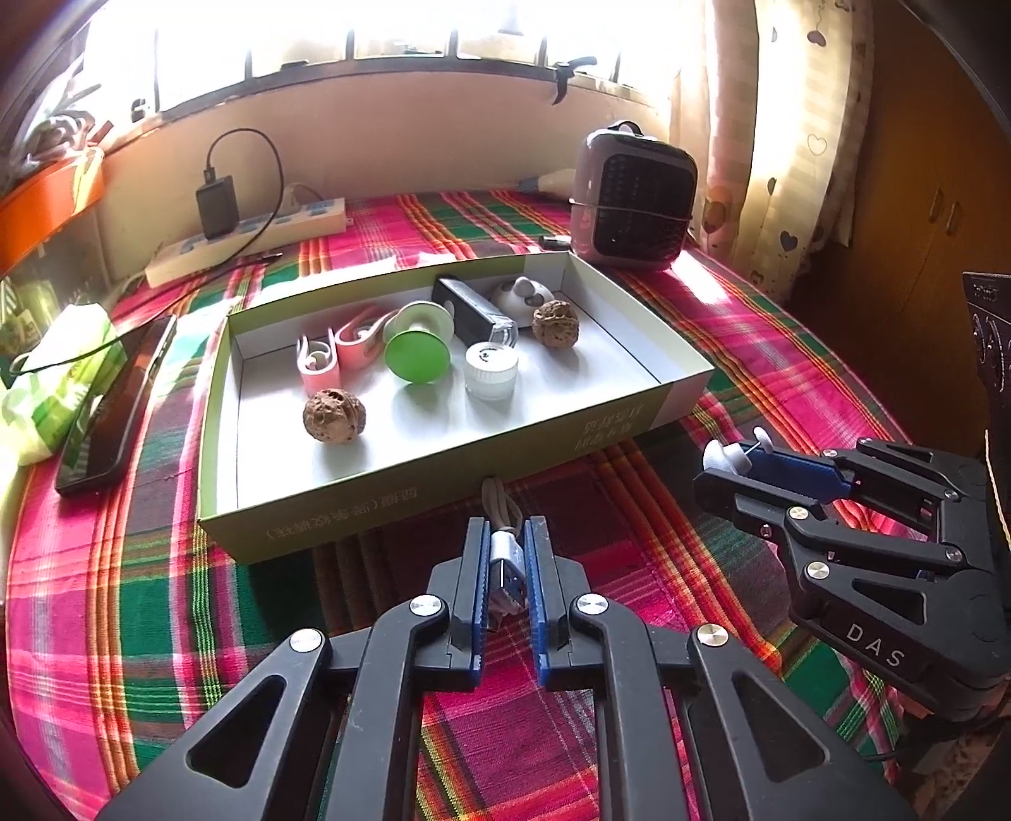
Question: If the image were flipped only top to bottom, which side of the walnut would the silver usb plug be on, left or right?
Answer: Right.

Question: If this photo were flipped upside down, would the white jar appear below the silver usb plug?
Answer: Yes.

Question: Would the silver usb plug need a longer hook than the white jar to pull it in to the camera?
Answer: No.

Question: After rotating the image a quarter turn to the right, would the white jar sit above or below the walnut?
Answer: Below.

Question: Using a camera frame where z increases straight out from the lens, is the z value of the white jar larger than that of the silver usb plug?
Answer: Yes.

